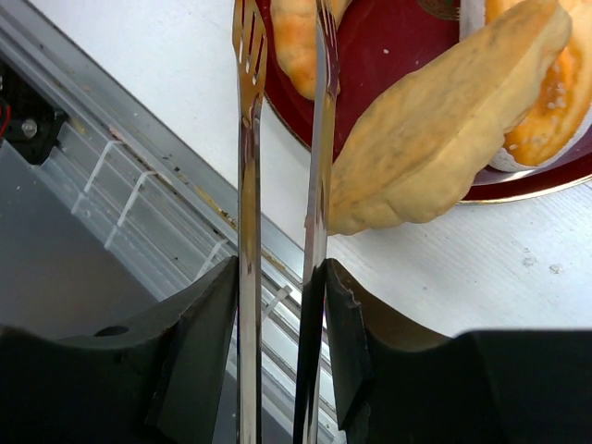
**The plate seen at (x=389, y=37) is on the left or the right of the end effector?**
Right

**Straight-line distance, gripper fingertips to the croissant seen at (x=292, y=16)? Roughly is fine.**
About 17cm

**Estimate how much forward motion is left before the fingertips come level with the plate seen at (x=389, y=37). Roughly is fine.**
About 17cm

